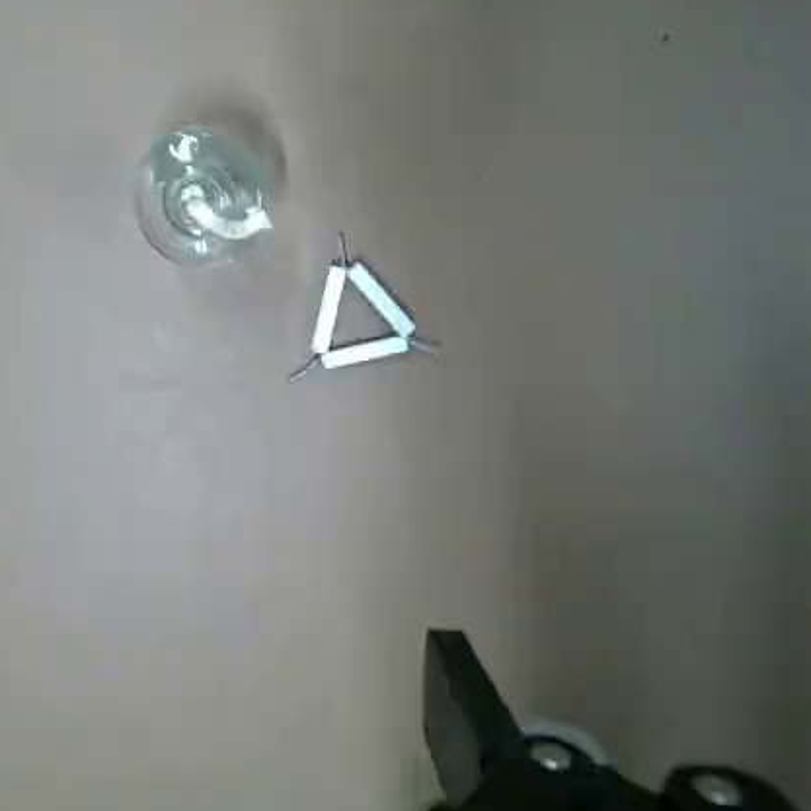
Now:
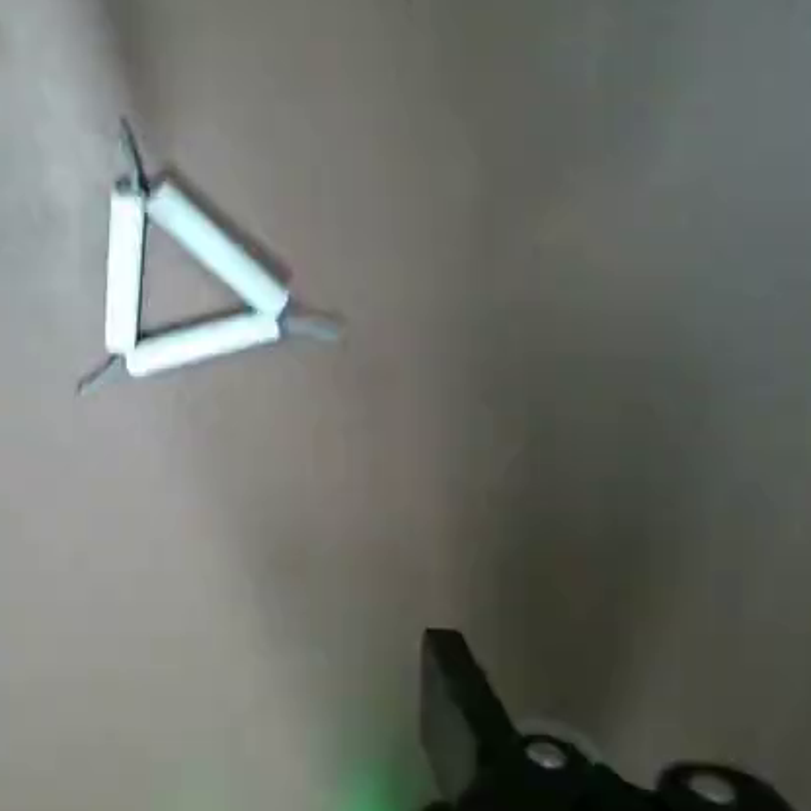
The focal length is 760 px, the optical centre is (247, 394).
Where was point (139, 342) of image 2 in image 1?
[330, 350]
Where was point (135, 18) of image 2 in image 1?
[355, 185]
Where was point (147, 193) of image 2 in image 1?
[348, 267]
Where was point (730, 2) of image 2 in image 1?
[628, 194]
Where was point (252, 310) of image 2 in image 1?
[395, 335]
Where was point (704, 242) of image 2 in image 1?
[635, 312]
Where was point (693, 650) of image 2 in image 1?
[673, 620]
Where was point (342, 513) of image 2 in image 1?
[434, 479]
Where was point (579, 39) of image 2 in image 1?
[560, 206]
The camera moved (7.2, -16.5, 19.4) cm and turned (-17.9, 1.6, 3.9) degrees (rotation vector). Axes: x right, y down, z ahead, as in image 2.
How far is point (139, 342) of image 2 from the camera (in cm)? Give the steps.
In image 1: (330, 350)
Lens distortion: small
Corrected for the turn = (330, 350) rotated by (17.9, -1.6, -3.9) degrees = (302, 94)
Disparity in y = 94 − 342 = -248 px
Pixels from centre = 94 − 394 = -300 px
Depth = (focal length × move down − pixels from centre × move ahead) ÷ disparity = (760 × (-16.5) − (-300) × 19.4) ÷ (-248) = (-12540 − (-5820)) ÷ (-248) = -6720 ÷ (-248) = 27.1 cm
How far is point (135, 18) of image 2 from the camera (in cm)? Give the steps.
In image 1: (355, 185)
Lens distortion: small
Corrected for the turn = (355, 185) rotated by (17.9, -1.6, -3.9) degrees = (323, -111)
Disparity in x = 323 − 135 = 188 px
Pixels from centre = 323 − 247 = 76 px
Depth = (focal length × move right − pixels from centre × move ahead) ÷ disparity = (760 × 7.2 − 76 × 19.4) ÷ 188 = (5472 − 1474.4) ÷ 188 = 3997.6 ÷ 188 = 21.3 cm
